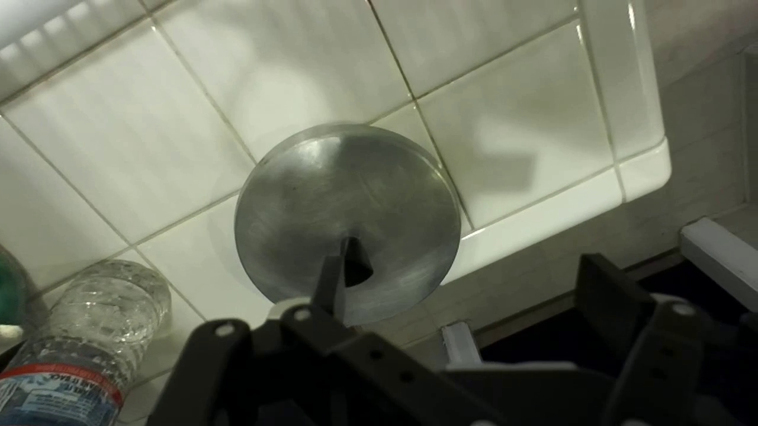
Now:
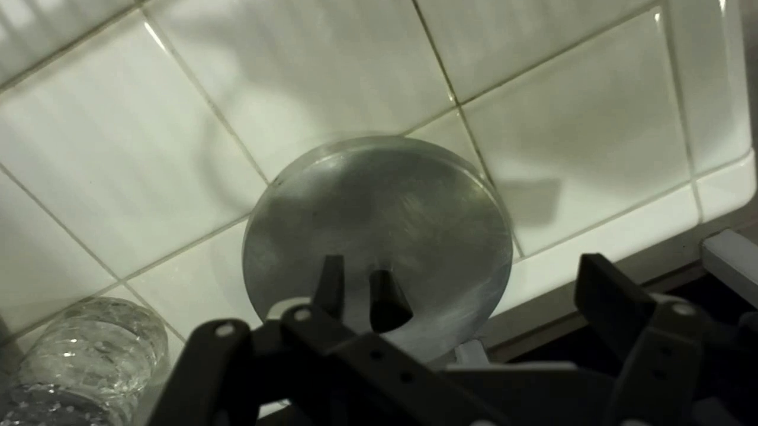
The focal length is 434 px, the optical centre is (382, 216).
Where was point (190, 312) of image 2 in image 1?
[190, 273]
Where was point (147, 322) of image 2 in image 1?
[154, 281]
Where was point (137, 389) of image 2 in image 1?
[145, 338]
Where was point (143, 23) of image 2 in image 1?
[153, 30]
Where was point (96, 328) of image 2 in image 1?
[111, 285]
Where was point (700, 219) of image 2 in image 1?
[623, 198]
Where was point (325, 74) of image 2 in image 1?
[303, 72]
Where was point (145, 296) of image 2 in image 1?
[152, 259]
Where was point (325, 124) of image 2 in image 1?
[304, 113]
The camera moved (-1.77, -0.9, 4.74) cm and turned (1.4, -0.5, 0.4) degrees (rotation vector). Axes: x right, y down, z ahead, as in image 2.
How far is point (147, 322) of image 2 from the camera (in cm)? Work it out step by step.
In image 1: (154, 281)
Lens distortion: small
Corrected for the turn = (154, 281) rotated by (-1.4, 0.5, -0.4) degrees = (158, 293)
Shift in y = 293 - 322 = -29 px
Pixels from centre = 293 - 216 = 77 px
Depth = (focal length * move down - pixels from centre * move ahead) / shift = (434 * (-0.9) - 77 * 4.74) / (-29) = (-390.6 - 364.98) / (-29) = -755.58 / (-29) = 26.1 cm
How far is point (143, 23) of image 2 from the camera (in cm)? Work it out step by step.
In image 1: (153, 30)
Lens distortion: small
Corrected for the turn = (153, 30) rotated by (-1.4, 0.5, -0.4) degrees = (159, 45)
Shift in y = 45 - 23 = 22 px
Pixels from centre = 45 - 216 = -171 px
Depth = (focal length * move down - pixels from centre * move ahead) / shift = (434 * (-0.9) - (-171) * 4.74) / 22 = (-390.6 - (-810.54)) / 22 = 419.94 / 22 = 19.1 cm
